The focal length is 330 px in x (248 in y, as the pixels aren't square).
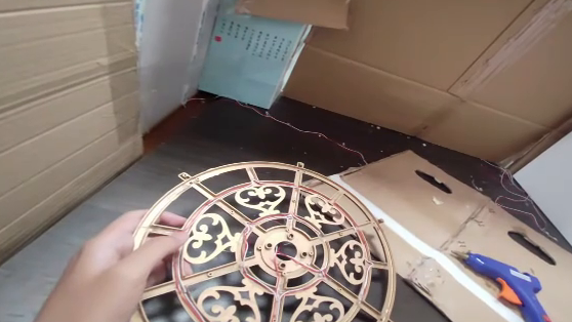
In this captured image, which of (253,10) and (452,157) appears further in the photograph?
(452,157)

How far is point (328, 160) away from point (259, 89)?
0.229 metres

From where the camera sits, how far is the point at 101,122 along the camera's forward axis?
0.351 metres

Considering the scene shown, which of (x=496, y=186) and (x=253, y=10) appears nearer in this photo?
(x=253, y=10)

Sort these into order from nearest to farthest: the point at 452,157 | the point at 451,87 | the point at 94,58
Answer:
the point at 94,58, the point at 451,87, the point at 452,157

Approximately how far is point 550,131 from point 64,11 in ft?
2.765

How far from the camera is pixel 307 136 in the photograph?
1.998ft

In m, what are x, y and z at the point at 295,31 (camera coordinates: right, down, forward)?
(0.017, -0.285, 0.523)

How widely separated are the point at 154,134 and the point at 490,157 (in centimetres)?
74.2

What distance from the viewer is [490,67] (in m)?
0.551

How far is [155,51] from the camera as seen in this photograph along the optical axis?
39.7 cm

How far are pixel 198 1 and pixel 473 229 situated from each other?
0.602 m

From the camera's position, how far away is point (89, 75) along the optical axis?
30.2 cm

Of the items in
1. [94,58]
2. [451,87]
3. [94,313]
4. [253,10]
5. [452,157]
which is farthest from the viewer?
[452,157]

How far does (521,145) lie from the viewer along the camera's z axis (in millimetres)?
693

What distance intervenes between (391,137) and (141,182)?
521 millimetres

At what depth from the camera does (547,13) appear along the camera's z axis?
1.465 ft

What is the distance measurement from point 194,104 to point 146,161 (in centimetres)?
22.2

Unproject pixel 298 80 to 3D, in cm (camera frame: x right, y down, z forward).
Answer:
(3.0, -22.9, 68.3)

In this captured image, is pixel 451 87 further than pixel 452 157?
No

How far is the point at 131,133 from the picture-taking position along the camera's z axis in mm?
415

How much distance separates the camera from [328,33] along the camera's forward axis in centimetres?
57.4

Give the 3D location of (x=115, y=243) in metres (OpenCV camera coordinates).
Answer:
(-0.119, 0.077, 0.273)
